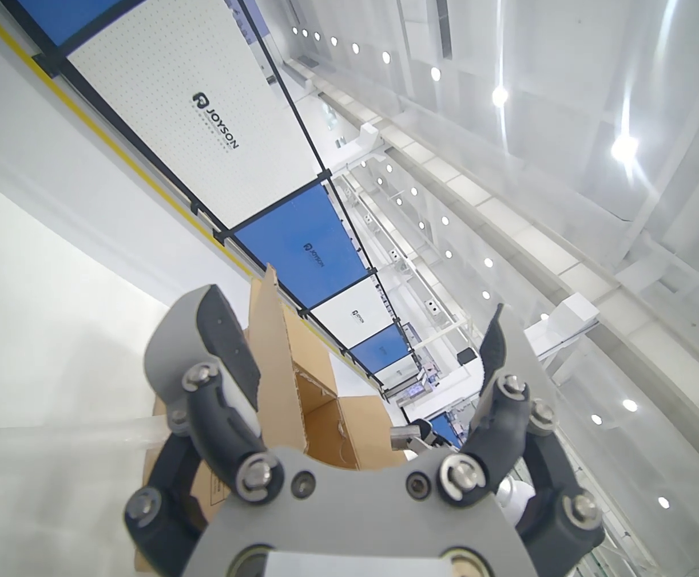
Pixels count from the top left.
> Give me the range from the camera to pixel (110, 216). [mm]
Approximately 1454mm.
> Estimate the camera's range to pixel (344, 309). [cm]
About 379.8cm from the camera.
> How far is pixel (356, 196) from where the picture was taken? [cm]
Close to 838.4cm.
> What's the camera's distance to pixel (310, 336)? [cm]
I'd say 61.8cm.
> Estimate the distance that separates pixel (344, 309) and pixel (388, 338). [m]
Looks like 1.209m.
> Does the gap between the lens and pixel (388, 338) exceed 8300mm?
no
